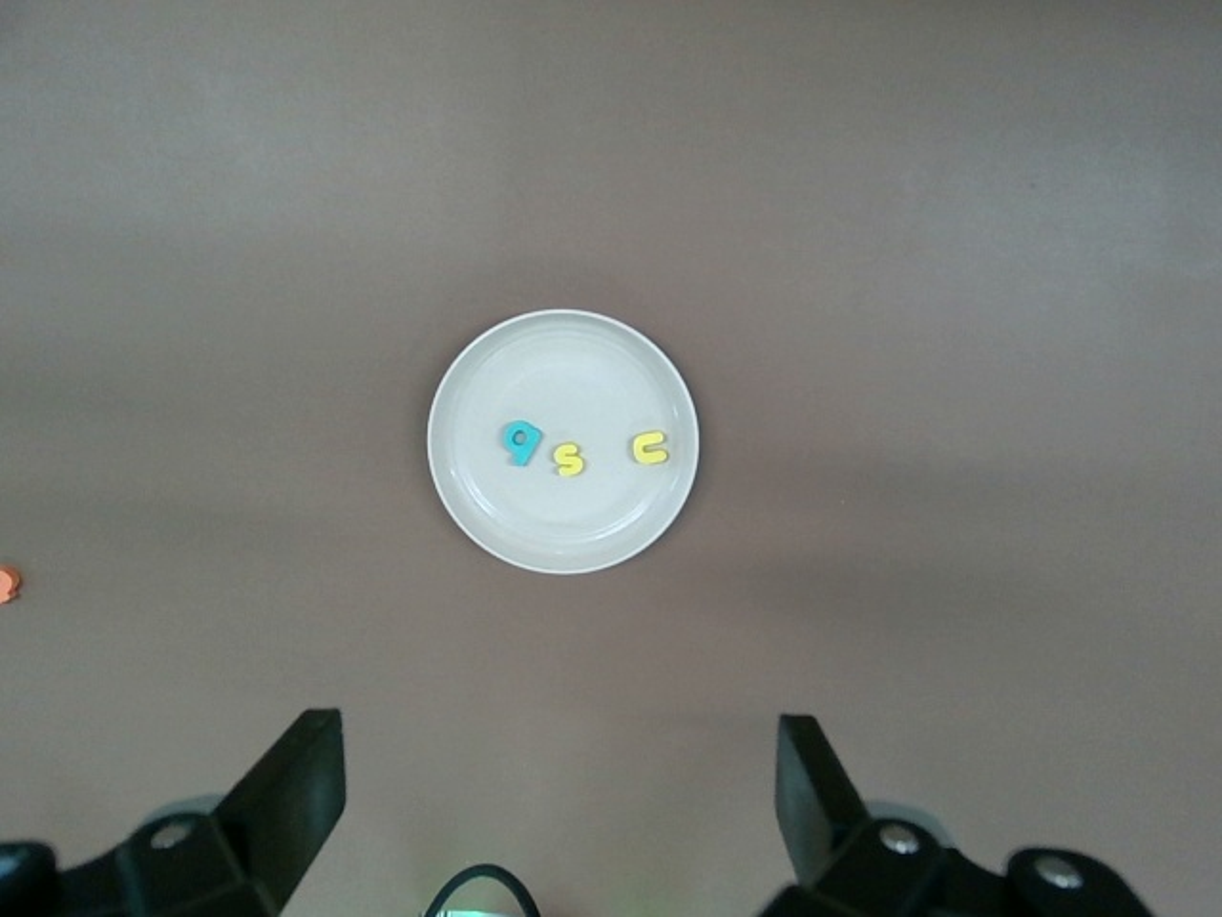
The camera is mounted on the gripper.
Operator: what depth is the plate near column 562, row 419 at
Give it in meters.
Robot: Approximately 0.558 meters
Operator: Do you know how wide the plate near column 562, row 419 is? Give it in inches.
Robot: Approximately 7.8 inches
